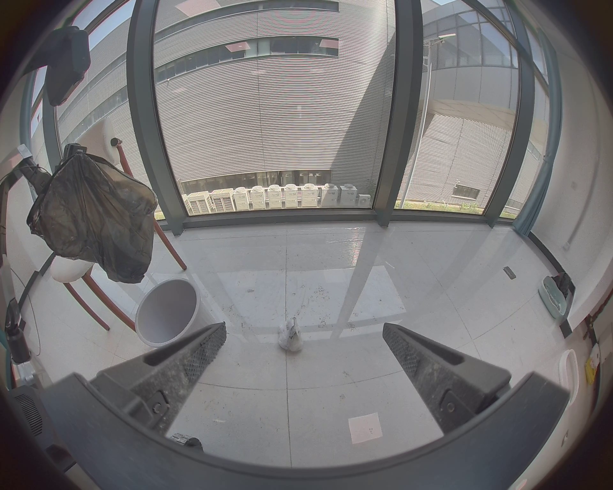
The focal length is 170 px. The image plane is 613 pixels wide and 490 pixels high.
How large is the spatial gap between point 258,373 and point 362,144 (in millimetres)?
1219

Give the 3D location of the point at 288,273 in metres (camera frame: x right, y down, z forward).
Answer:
(-0.072, 0.127, 0.771)

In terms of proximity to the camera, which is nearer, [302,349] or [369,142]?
[302,349]

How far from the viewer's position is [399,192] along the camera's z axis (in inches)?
41.81

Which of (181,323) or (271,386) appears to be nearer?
(271,386)

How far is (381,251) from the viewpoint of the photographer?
873 mm

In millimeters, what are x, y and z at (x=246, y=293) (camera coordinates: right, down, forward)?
(-254, 203, 689)

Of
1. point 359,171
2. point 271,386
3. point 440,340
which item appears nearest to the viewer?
point 271,386

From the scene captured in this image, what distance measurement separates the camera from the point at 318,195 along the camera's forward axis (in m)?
1.07

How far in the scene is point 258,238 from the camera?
3.169ft

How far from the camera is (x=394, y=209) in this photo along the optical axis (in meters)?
1.13

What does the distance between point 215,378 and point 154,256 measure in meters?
0.89

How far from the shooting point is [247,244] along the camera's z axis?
93.0cm

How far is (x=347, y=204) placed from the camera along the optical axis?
112.2 cm

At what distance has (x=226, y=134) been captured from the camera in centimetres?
77.8

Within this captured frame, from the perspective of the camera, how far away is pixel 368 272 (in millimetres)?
766

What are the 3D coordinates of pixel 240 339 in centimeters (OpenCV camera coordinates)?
(-23.5, 34.3, 53.8)

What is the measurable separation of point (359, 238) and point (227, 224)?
873 mm

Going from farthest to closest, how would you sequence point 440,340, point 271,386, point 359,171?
point 359,171 → point 440,340 → point 271,386

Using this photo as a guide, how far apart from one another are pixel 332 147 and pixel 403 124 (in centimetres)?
41.8

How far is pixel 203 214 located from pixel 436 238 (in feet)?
5.54

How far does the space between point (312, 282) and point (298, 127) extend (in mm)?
822

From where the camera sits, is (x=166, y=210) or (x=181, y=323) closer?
(x=181, y=323)
